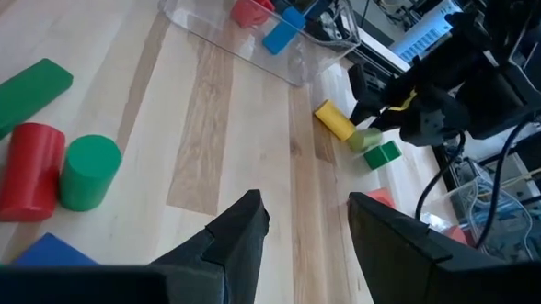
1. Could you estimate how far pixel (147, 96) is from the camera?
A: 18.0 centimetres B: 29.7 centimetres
B
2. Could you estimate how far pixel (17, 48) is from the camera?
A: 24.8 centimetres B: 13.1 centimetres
A
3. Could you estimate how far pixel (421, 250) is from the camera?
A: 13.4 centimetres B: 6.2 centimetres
B
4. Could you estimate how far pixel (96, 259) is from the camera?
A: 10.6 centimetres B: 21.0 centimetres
B
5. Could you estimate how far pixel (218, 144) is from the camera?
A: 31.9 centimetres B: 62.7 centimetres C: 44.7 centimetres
A
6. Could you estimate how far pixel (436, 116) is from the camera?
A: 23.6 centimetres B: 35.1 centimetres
B
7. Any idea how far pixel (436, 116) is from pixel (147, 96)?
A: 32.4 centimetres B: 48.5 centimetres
A
